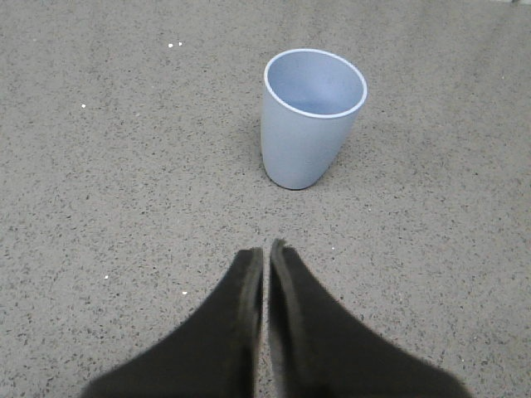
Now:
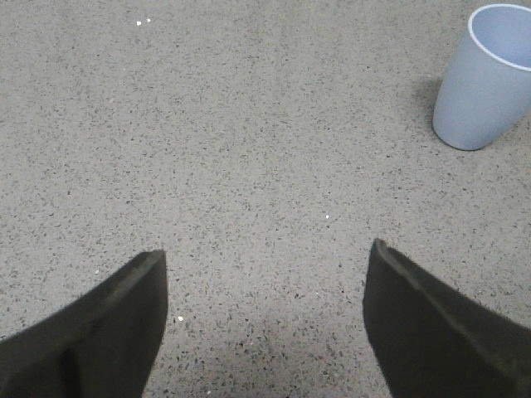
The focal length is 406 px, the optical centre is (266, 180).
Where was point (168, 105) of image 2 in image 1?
[191, 125]
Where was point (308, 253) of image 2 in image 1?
hidden
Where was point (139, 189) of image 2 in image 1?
[155, 202]
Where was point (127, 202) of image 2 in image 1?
[142, 213]
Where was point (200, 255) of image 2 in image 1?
[207, 273]
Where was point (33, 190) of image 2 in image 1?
[54, 191]
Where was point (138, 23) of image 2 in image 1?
[170, 45]
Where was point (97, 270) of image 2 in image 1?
[107, 276]
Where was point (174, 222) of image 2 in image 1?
[185, 237]
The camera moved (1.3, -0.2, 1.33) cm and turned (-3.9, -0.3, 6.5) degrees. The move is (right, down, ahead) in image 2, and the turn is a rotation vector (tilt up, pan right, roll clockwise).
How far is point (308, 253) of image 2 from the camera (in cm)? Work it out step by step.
Same point in image 1: hidden, so can't triangulate
Estimated depth ≈ 30.9 cm
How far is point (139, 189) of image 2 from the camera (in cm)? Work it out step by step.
Same point in image 1: (155, 202)
Lens distortion: small
With the camera's turn undone = (155, 202) rotated by (3.9, 0.3, -6.5) degrees = (159, 187)
Shift in x = 159 − 139 = 20 px
Pixels from centre = 159 − 266 = -107 px
Depth = (focal length × move right − pixels from centre × move ahead) / shift = (406 × 1.3 − (-107) × 1.33) / 20 = (527.8 − (-142.31)) / 20 = 670.11 / 20 = 33.5 cm
